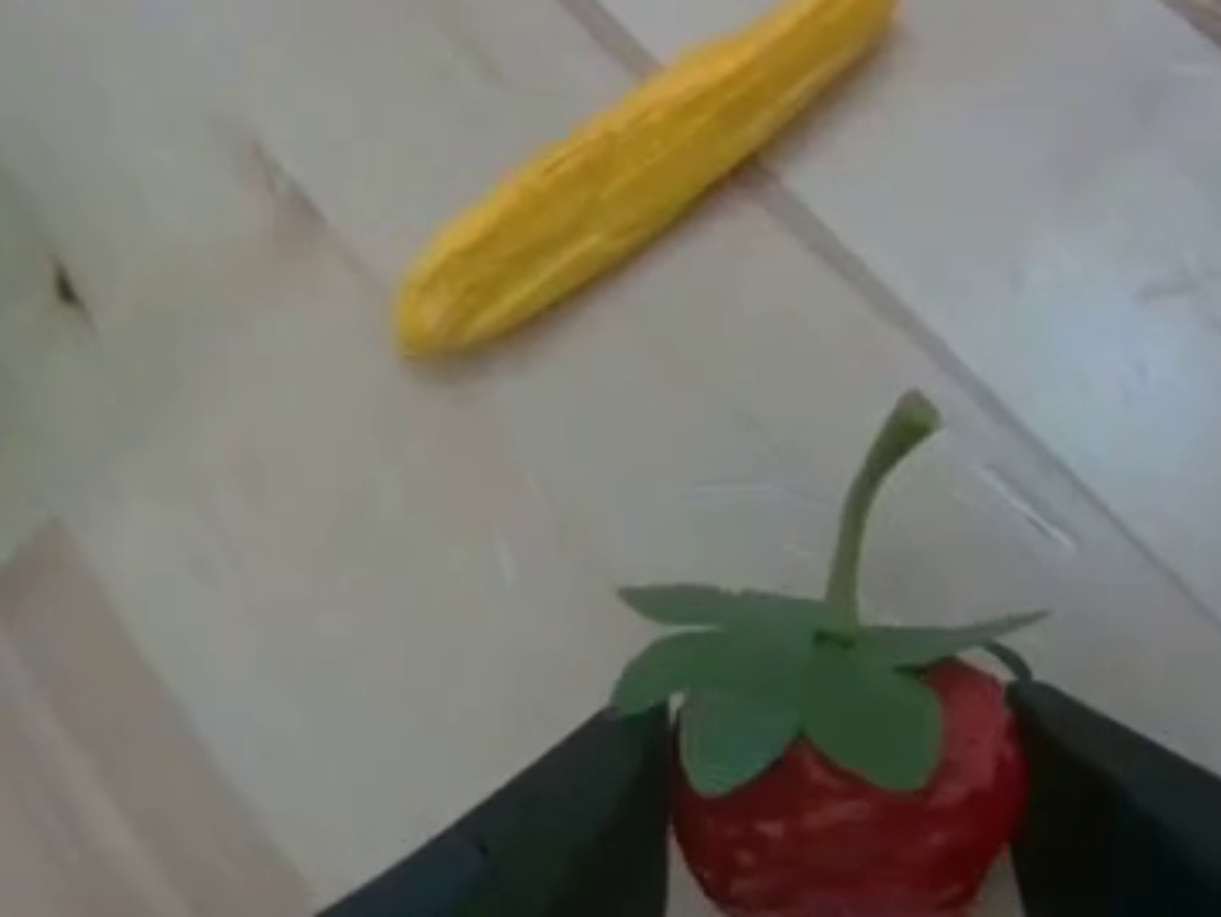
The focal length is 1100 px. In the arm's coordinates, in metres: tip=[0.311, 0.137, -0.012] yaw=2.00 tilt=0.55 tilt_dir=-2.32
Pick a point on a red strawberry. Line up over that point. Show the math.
Red strawberry: pixel (840, 834)
Going straight down, the gripper lands at: (843, 726)
Gap right in the picture: about 0.002 m
Gap up in the picture: about -0.008 m
Picture right, in the arm's axes = (cos(yaw), sin(yaw)) = (cos(2.00), sin(2.00)) = (-0.416, 0.909)
Picture up, in the arm's axes = (-sin(yaw), cos(yaw)) = (-0.909, -0.416)
Move = gap right * picture right + gap up * picture up = 0.002 * (-0.416, 0.909) + (-0.008) * (-0.909, -0.416) = (0.006, 0.005) m
New position = tip + move = (0.311, 0.137) + (0.006, 0.005) = (0.317, 0.142) m
Length of the move = sqrt(0.006^2 + 0.005^2) = 0.008 m
Already lined up (within 0.02 m)? 0.008 < 0.02, so yes
